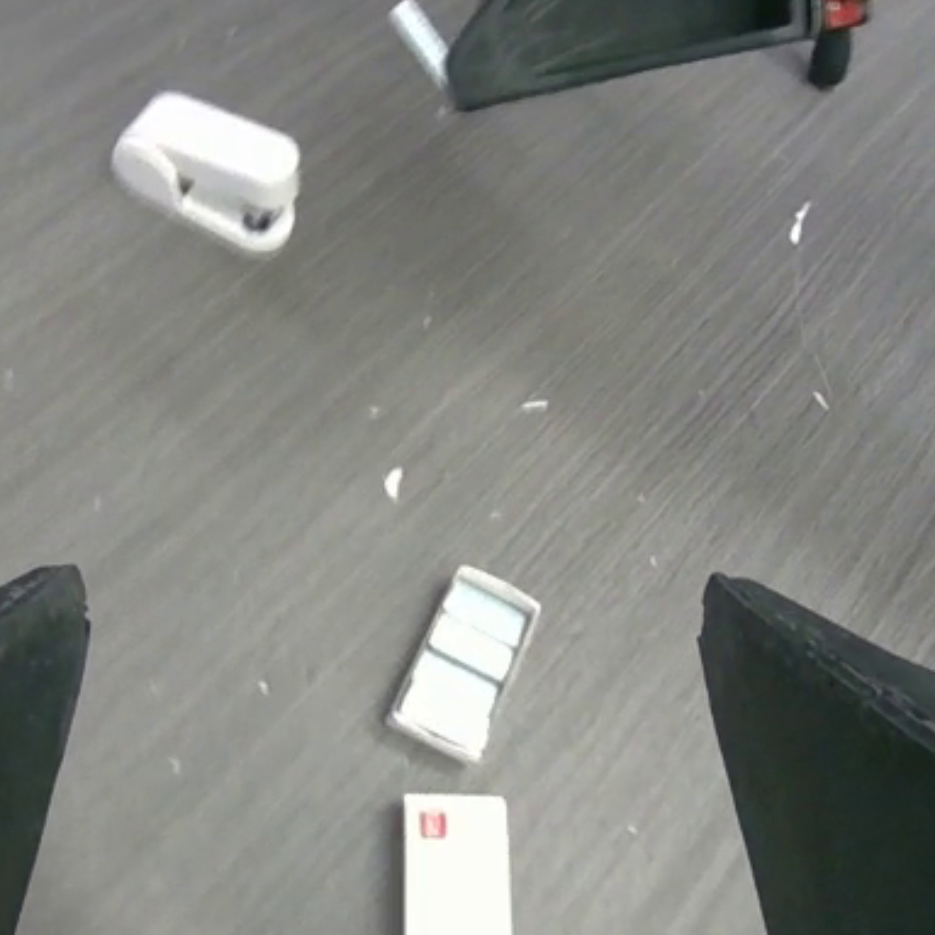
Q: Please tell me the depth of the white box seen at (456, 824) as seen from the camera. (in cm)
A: 30.7 centimetres
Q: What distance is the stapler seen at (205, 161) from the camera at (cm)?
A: 35.8 centimetres
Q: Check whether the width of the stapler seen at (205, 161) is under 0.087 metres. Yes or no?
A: Yes
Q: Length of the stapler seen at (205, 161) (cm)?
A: 6.5 centimetres
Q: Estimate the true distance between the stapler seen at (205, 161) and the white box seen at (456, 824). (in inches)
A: 9.1 inches
